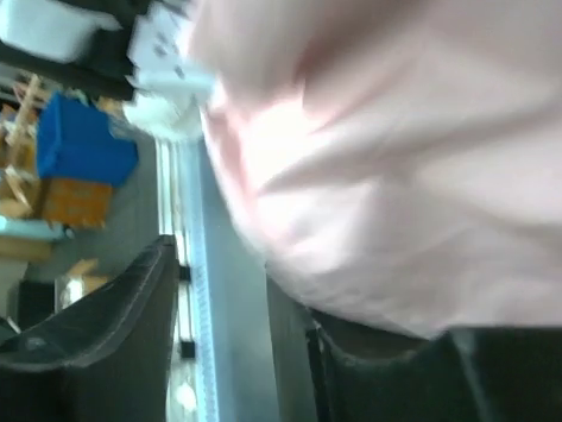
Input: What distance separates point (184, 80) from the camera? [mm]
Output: Around 381 millimeters.
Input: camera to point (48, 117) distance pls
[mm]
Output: Its depth is about 2753 millimeters.
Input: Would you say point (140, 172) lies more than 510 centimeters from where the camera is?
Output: No
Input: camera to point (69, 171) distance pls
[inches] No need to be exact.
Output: About 107 inches.
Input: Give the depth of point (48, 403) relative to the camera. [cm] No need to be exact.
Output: Estimated at 5 centimeters.
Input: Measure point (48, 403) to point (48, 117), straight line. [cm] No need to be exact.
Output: approx 306 centimeters
